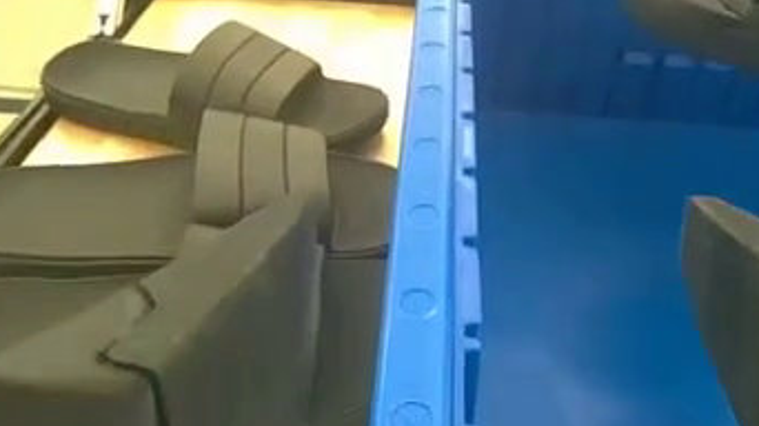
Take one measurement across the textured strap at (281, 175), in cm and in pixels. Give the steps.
True size ≈ 7.8 cm
Endpoints: (195, 166), (328, 180)
Apparent size = √((328 - 195)² + (180 - 166)²) = 134 px
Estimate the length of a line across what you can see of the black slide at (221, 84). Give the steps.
True size ≈ 24.3 cm
Endpoints: (43, 87), (353, 83)
Apparent size = √((353 - 43)² + (87 - 83)²) = 310 px
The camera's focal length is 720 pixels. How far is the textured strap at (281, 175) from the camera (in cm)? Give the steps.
Distance = focal length · true size / apparent size = 720 · 7.8 / 134 = 41.9 cm
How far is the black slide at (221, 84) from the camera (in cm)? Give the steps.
Distance = focal length · true size / apparent size = 720 · 24.3 / 310 = 56.4 cm
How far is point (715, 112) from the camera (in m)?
0.584
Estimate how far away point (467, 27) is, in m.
0.316
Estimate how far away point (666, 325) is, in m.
0.418
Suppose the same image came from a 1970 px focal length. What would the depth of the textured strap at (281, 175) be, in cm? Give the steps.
Distance = focal length · true size / apparent size = 1970 · 7.8 / 134 = 114.7 cm
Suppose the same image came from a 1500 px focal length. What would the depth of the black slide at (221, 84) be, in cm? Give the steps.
Distance = focal length · true size / apparent size = 1500 · 24.3 / 310 = 117.6 cm
